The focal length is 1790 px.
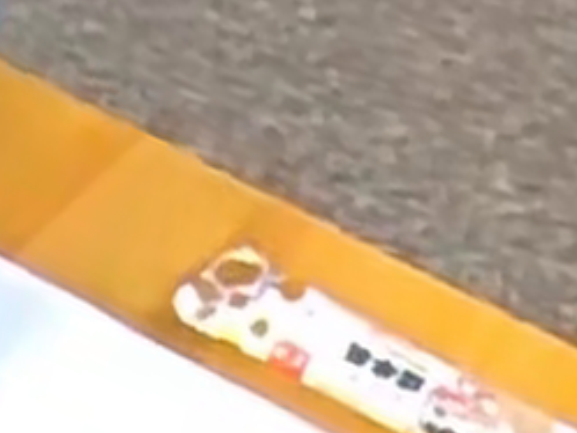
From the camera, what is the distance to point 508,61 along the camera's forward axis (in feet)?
4.567

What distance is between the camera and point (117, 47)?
1378 millimetres

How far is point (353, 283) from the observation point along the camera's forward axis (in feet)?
1.757

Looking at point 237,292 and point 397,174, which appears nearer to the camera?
point 237,292

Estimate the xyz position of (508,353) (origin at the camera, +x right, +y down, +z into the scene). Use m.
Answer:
(0.063, 0.039, 0.524)

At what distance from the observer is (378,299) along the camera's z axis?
0.533 meters

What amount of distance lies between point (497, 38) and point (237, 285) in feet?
3.016

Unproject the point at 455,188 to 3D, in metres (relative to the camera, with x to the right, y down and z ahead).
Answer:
(0.119, -0.020, 1.287)

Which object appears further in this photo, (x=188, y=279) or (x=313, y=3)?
(x=313, y=3)

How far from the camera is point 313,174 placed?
133.5 cm

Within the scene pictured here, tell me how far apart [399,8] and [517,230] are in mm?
234

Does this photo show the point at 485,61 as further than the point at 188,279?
Yes

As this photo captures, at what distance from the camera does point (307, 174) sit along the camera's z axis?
1.338 metres

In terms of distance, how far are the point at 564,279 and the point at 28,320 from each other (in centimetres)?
83.0

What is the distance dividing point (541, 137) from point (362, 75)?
0.145 meters

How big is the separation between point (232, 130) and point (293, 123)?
0.155ft

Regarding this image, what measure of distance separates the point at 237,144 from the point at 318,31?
0.115m

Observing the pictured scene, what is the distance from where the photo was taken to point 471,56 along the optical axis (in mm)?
1390

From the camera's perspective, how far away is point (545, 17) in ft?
4.727

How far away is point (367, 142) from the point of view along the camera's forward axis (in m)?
1.353

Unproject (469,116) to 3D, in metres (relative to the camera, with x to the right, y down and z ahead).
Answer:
(0.136, -0.075, 1.359)
